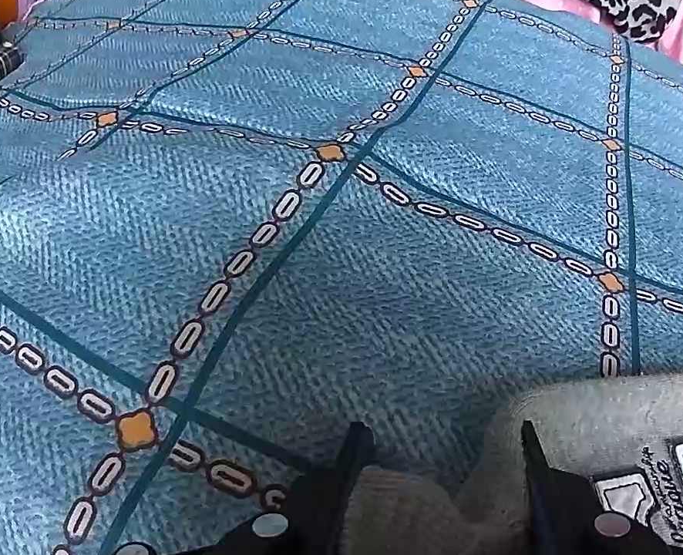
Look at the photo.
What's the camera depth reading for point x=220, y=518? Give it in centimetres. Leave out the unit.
10.7
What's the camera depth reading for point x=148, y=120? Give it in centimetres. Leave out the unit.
21.8
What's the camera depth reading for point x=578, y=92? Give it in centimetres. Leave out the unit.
28.5
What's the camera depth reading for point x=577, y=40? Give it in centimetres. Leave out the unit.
32.8
